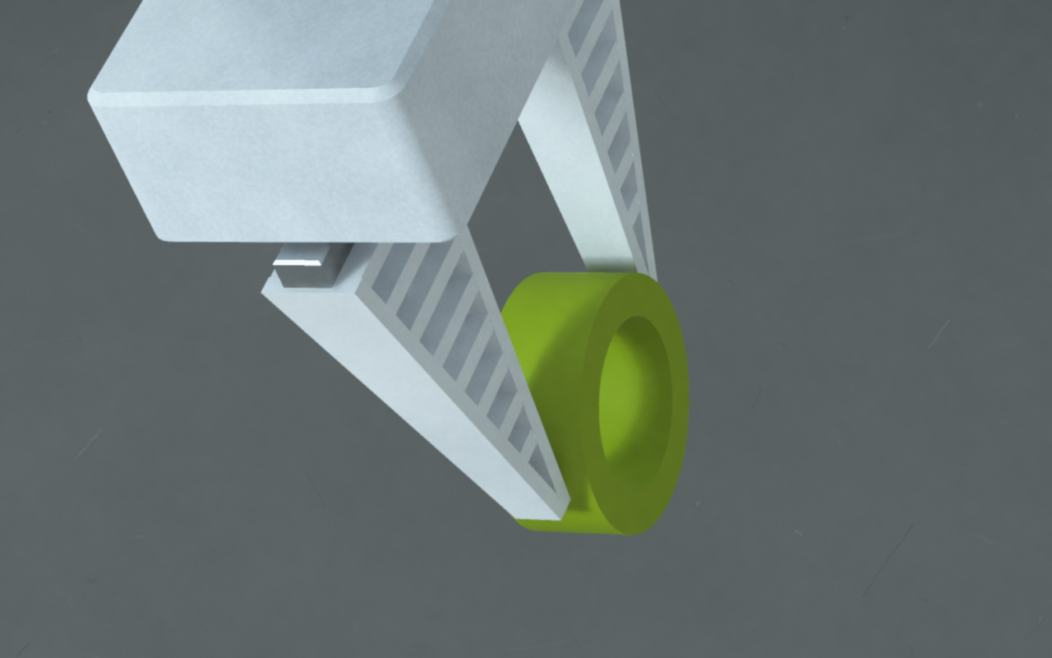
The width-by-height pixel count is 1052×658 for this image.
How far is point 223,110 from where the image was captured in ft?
1.822

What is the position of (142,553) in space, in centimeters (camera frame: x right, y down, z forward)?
(-9.4, 5.5, 89.6)

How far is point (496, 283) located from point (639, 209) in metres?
0.276

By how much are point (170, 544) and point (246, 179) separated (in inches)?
13.53

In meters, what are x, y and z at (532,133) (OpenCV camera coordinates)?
(0.001, -0.035, 0.656)

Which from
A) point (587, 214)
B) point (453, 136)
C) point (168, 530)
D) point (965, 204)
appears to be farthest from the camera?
point (965, 204)

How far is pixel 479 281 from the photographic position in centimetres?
61.2

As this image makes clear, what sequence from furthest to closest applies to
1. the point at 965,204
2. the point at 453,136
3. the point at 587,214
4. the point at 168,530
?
the point at 965,204 > the point at 168,530 > the point at 587,214 > the point at 453,136

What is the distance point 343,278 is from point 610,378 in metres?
0.118

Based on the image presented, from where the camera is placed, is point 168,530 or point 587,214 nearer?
point 587,214

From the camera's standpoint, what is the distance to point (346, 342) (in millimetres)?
590

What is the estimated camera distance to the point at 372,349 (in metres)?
0.591

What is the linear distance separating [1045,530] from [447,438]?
31.8 cm

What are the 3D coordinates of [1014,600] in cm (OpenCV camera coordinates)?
(11.9, 6.6, 89.2)

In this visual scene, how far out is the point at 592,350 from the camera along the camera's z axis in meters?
0.646

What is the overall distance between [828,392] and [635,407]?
25.4cm

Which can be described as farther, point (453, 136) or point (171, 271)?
point (171, 271)

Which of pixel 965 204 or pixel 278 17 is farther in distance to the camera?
pixel 965 204

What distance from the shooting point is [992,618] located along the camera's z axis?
889mm

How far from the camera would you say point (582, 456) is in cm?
64.4

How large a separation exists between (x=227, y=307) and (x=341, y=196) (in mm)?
384

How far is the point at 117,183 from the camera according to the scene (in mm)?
965

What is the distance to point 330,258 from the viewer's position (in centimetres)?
57.2
